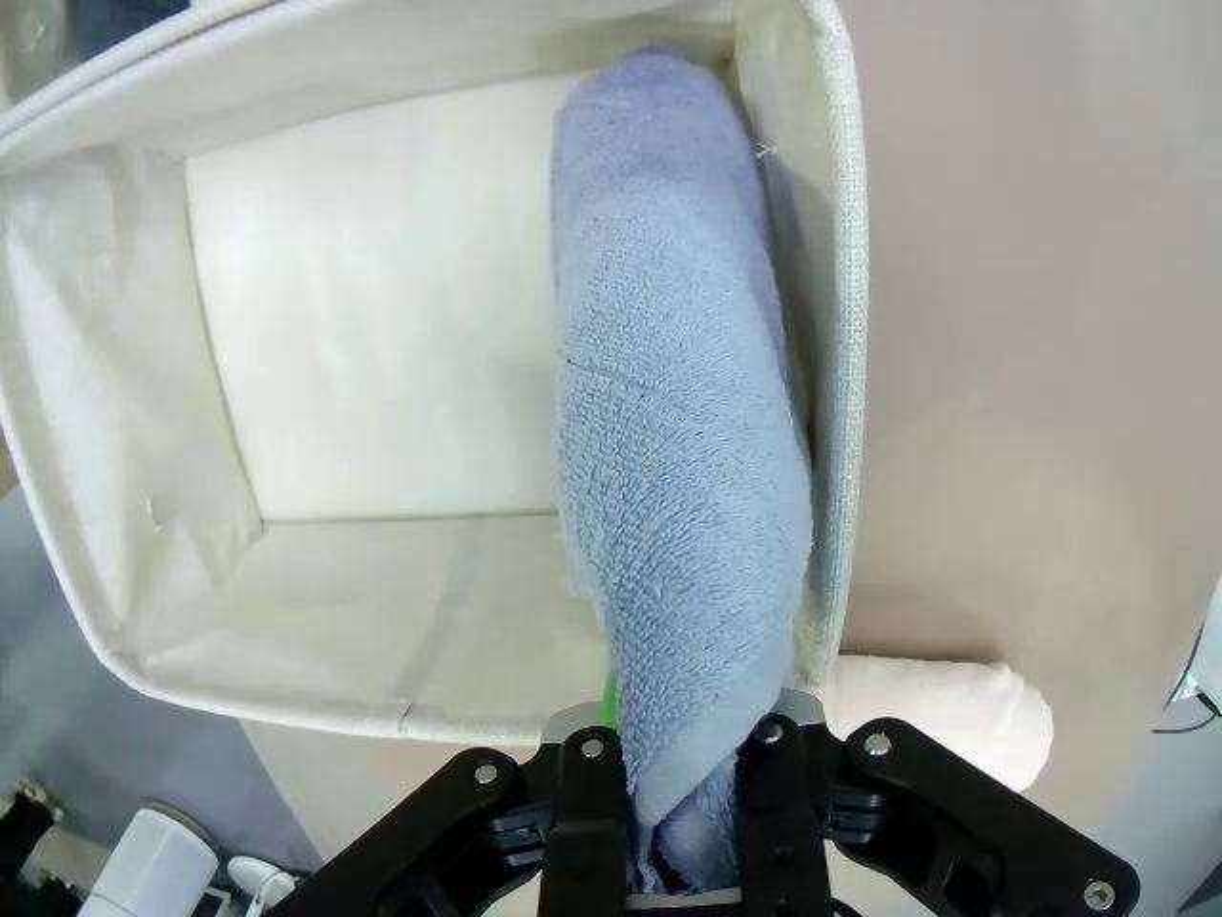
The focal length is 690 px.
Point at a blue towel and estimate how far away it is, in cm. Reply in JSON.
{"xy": [684, 469], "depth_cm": 11.5}
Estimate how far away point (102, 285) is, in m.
0.226
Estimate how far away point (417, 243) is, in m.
0.283
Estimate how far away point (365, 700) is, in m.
0.227
